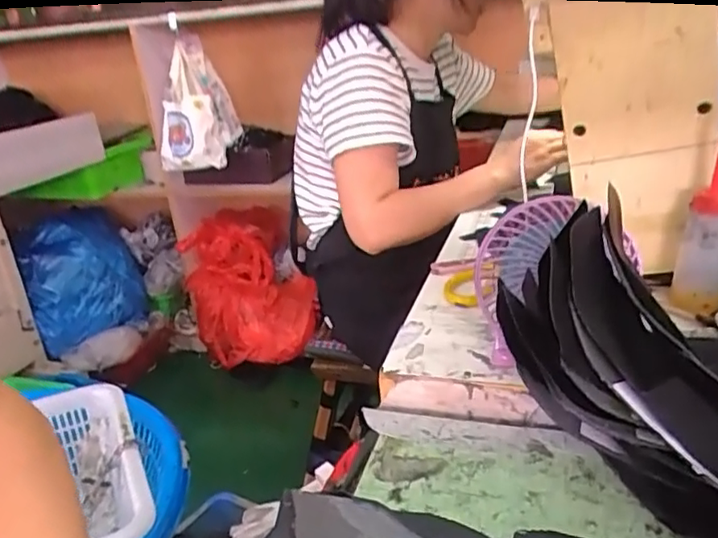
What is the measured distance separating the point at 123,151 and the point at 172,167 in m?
0.307

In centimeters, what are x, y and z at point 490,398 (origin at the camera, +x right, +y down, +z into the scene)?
(10.9, 10.7, 50.4)

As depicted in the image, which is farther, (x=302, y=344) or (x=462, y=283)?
(x=302, y=344)

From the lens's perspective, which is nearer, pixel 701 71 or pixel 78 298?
pixel 701 71

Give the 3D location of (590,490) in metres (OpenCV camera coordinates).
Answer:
(0.160, 0.153, 0.419)

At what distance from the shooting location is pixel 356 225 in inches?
36.79

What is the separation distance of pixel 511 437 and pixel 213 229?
5.702ft

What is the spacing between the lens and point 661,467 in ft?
1.229

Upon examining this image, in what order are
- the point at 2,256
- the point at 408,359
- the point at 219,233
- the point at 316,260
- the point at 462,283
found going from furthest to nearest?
the point at 219,233
the point at 2,256
the point at 316,260
the point at 462,283
the point at 408,359

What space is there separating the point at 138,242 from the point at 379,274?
1479 millimetres

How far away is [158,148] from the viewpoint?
6.157ft

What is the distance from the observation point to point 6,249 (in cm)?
179.6

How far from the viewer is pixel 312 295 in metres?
1.955

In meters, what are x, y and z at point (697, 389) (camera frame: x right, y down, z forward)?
(0.201, 0.071, 0.361)

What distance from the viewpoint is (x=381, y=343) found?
3.302 ft

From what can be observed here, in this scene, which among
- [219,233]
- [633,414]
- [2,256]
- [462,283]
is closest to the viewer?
[633,414]

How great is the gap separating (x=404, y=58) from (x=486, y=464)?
2.225 ft

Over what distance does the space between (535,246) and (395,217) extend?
414 millimetres

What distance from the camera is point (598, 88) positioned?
2.138 ft

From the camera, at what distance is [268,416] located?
1909mm

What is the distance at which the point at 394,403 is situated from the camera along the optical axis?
532mm

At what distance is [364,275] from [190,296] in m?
1.291

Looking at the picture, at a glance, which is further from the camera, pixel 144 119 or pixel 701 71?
pixel 144 119
